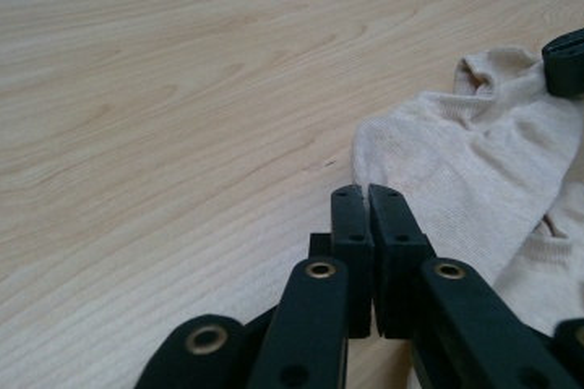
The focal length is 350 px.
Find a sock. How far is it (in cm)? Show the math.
Pixel: (471, 149)
Edges: (420, 96), (547, 208)
Size in the image = √((547 − 420)² + (208 − 96)²) = 169 px
Real size ≈ 8.3 cm
Distance from the camera = focal length × real size / size in the image = 350 × 8.3 / 169 = 17.2 cm
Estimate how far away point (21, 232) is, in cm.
16.1
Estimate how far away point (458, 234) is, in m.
0.12
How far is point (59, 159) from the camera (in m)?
0.19
